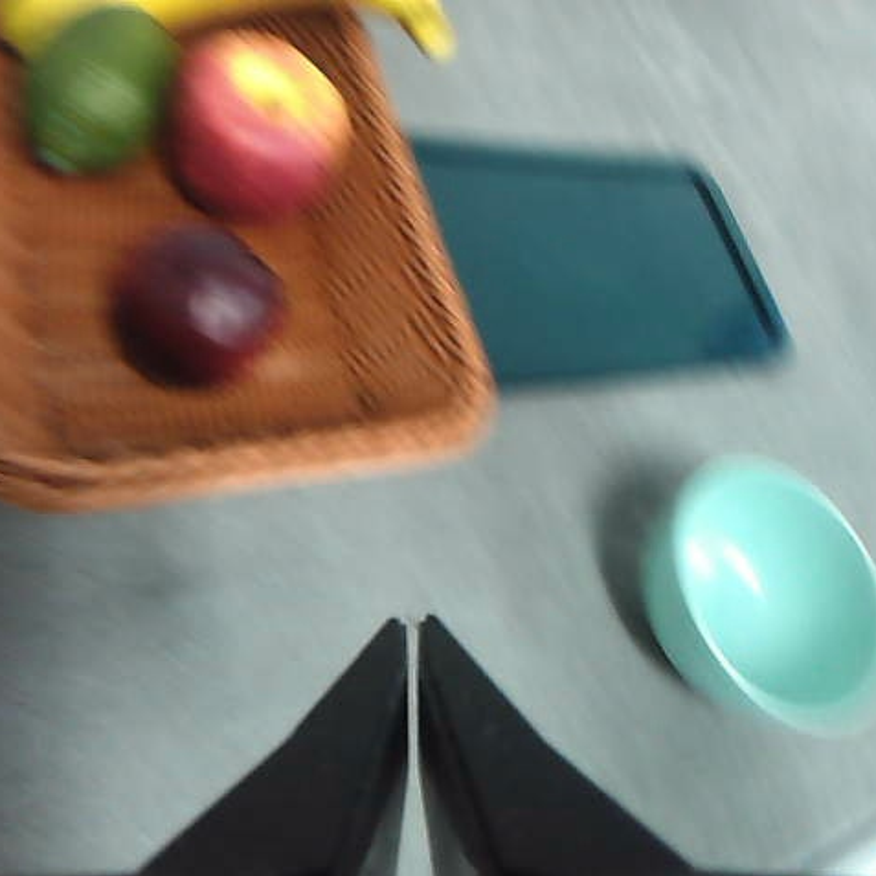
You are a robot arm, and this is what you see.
**To guide a person at the camera from the banana to the green fruit seen at x=100, y=78, do I say go right or left?**
left

**Suppose the banana slid a tiny bit left within the picture. Would its on-screen distance from the green fruit seen at x=100, y=78 grow?**
no

